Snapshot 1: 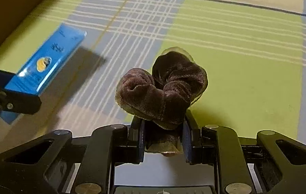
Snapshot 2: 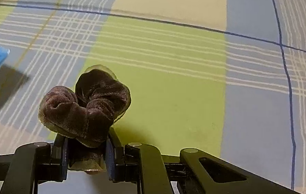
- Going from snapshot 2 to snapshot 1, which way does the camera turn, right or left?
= left
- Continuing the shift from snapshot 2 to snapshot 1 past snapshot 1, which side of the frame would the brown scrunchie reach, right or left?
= right
